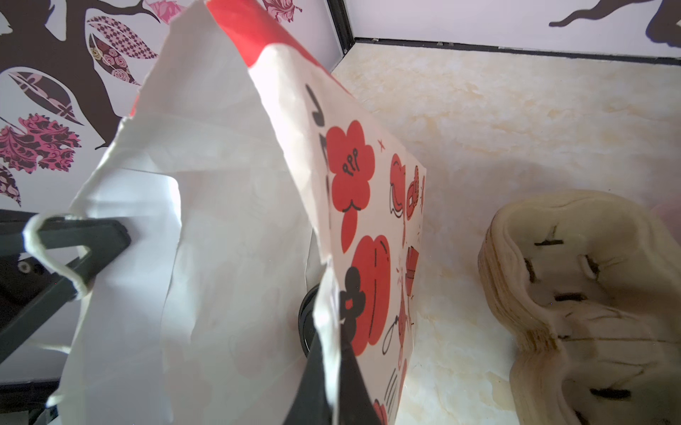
From where this photo was taken, how far away is the surface at (537, 57)? Reply in plain English.
The camera sees the surface at (537, 57) at a depth of 0.425 m.
How far is the surface at (312, 390) from me, looking through this camera? Reply in plain English.
The distance from the camera to the surface at (312, 390) is 0.064 m.
delta depth the surface at (78, 169) vs the surface at (248, 30)? Reply in plain English.
Subtracting the depth of the surface at (248, 30) from that of the surface at (78, 169) gives 0.319 m.
Assess if the surface at (554, 179) is at a larger distance from the camera than the surface at (388, 362).
yes
Judging from the image, how far is the surface at (248, 30) from the surface at (78, 169)? Reply in plain English.
The distance separating the surface at (248, 30) and the surface at (78, 169) is roughly 0.506 m.
the depth at the surface at (610, 110)? Reply in plain English.
The estimated depth of the surface at (610, 110) from the camera is 0.342 m.
Please give distance of the surface at (312, 390) from the surface at (388, 362). Reply in plain English.
The 3D distance between the surface at (312, 390) and the surface at (388, 362) comes to 0.100 m.
